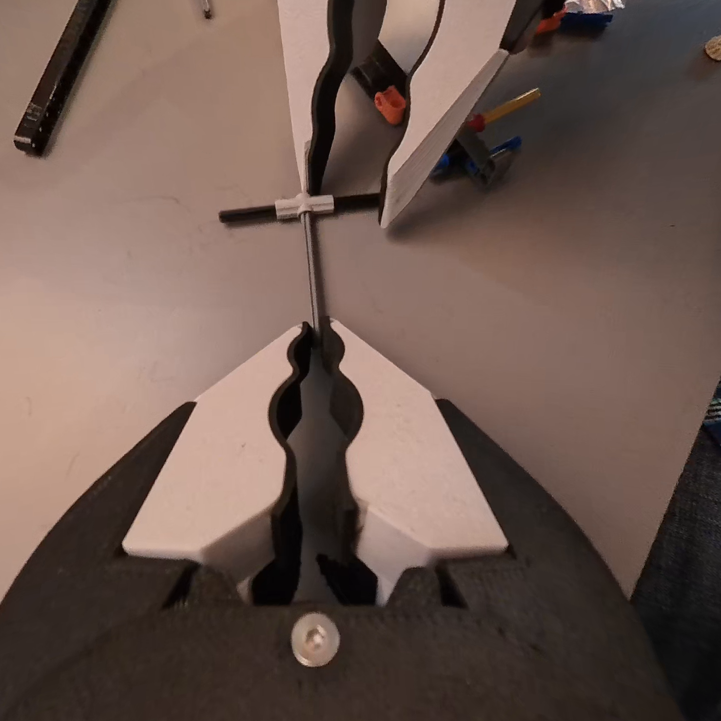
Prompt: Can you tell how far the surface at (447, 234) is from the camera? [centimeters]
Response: Along the camera's viewing axis, the surface at (447, 234) is 17.4 cm out.

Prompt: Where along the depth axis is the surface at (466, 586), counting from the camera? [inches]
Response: Seen from the camera, the surface at (466, 586) lies at a depth of 2.4 in.

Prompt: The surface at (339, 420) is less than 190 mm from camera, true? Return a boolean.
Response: True

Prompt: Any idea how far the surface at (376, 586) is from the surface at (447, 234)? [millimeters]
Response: The distance of the surface at (376, 586) from the surface at (447, 234) is about 140 mm.

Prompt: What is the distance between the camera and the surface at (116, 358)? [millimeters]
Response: In camera coordinates, the surface at (116, 358) has a depth of 141 mm.

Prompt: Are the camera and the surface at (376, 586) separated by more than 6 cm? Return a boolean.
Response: True

